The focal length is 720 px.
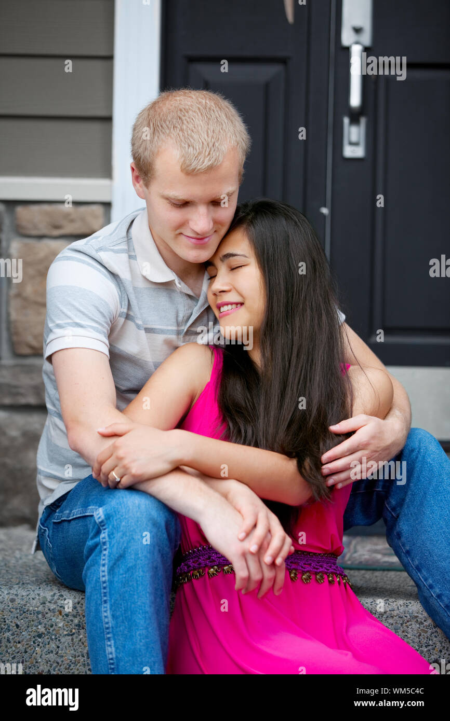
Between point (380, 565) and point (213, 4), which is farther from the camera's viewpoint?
point (213, 4)

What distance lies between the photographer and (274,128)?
106 inches

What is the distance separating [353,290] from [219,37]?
1.07 meters

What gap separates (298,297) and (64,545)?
2.42ft

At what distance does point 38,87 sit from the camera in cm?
264

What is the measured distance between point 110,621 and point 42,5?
7.51ft

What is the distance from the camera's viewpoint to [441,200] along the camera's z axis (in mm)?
2699

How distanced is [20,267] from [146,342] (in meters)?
1.11

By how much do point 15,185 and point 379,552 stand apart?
179cm

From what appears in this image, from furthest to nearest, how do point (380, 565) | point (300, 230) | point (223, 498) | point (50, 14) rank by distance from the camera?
point (50, 14), point (380, 565), point (300, 230), point (223, 498)

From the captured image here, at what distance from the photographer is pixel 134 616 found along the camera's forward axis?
120cm

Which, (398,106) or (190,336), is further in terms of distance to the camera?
(398,106)

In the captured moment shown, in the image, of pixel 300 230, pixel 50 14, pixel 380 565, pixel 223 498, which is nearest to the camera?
pixel 223 498

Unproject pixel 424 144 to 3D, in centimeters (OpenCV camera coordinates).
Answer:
(75, -81, 269)

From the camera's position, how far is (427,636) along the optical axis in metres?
1.62

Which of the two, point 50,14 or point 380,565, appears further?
point 50,14

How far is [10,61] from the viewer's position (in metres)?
2.64

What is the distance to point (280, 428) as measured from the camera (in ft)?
4.99

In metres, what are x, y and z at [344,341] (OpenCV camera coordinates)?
(0.29, -0.05, 1.71)

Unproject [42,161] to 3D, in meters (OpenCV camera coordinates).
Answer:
(-0.67, -0.73, 2.64)

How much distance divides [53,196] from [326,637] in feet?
5.96

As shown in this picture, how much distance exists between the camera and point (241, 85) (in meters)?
2.68

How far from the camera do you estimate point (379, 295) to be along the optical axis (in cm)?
273
